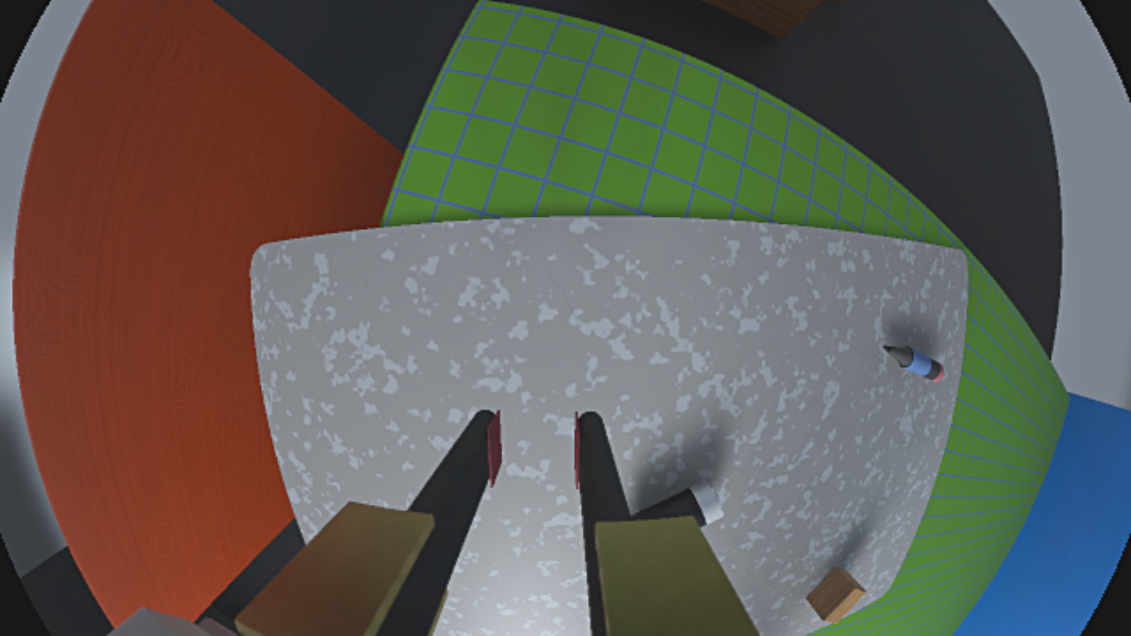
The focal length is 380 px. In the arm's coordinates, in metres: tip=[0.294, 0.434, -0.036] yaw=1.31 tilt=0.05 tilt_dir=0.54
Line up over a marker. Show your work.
Marker: at (916, 363)
Where the gripper would land: (541, 393)
Offset right in the picture ≈ 0.270 m
Offset up in the picture ≈ 0.008 m
Picture right, in the arm's axes = (cos(yaw), sin(yaw)) = (cos(1.31), sin(1.31)) = (0.258, 0.966)
Picture up, in the arm's axes = (-sin(yaw), cos(yaw)) = (-0.966, 0.258)
Move = offset right × picture right + offset up × picture up = 0.270 × (0.258, 0.966) + 0.008 × (-0.966, 0.258) = (0.062, 0.263) m
Goal = tip + move = (0.294, 0.434) + (0.062, 0.263) = (0.356, 0.697) m
Distance to move = √(0.062² + 0.263²) = 0.270 m
Already lined up (within 0.02 m)? 0.270 ≥ 0.02, so no
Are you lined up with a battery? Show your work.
Battery: at (686, 504)
Where the gripper would land: (541, 393)
Offset right in the picture ≈ 0.080 m
Offset up in the picture ≈ -0.063 m
Picture right, in the arm's axes = (cos(yaw), sin(yaw)) = (cos(1.31), sin(1.31)) = (0.258, 0.966)
Picture up, in the arm's axes = (-sin(yaw), cos(yaw)) = (-0.966, 0.258)
Move = offset right × picture right + offset up × picture up = 0.080 × (0.258, 0.966) + (-0.063) × (-0.966, 0.258) = (0.081, 0.061) m
Goal = tip + move = (0.294, 0.434) + (0.081, 0.061) = (0.375, 0.495) m
Distance to move = √(0.081² + 0.061²) = 0.101 m
Lined up (within 0.02 m)? 0.101 ≥ 0.02, so no
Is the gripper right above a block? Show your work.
Block: at (834, 596)
Where the gripper would land: (541, 393)
Offset right in the picture ≈ 0.246 m
Offset up in the picture ≈ -0.199 m
Picture right, in the arm's axes = (cos(yaw), sin(yaw)) = (cos(1.31), sin(1.31)) = (0.258, 0.966)
Picture up, in the arm's axes = (-sin(yaw), cos(yaw)) = (-0.966, 0.258)
Move = offset right × picture right + offset up × picture up = 0.246 × (0.258, 0.966) + (-0.199) × (-0.966, 0.258) = (0.256, 0.186) m
Goal = tip + move = (0.294, 0.434) + (0.256, 0.186) = (0.550, 0.620) m
Distance to move = √(0.256² + 0.186²) = 0.316 m
Lined up (within 0.02 m)? 0.316 ≥ 0.02, so no
